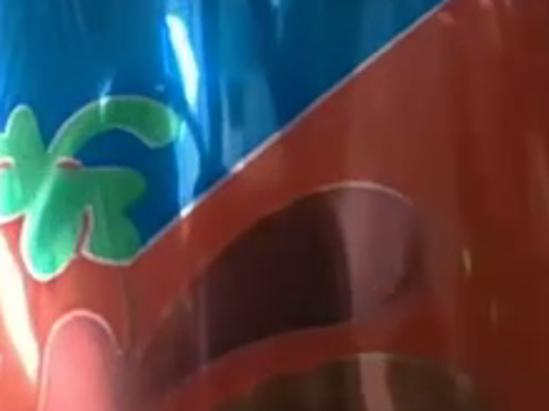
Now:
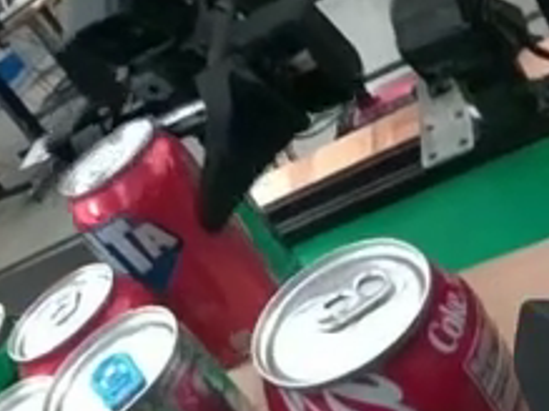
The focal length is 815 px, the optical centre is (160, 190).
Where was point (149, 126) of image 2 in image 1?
out of view
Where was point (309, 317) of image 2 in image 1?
out of view
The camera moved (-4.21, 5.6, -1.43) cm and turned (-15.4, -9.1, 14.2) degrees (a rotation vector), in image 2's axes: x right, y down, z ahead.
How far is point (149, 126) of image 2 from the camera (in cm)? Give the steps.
In image 1: out of view, so can't triangulate
Estimated depth ~ 38.7 cm
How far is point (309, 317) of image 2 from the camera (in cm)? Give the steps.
In image 1: out of view, so can't triangulate
Estimated depth ~ 22.7 cm
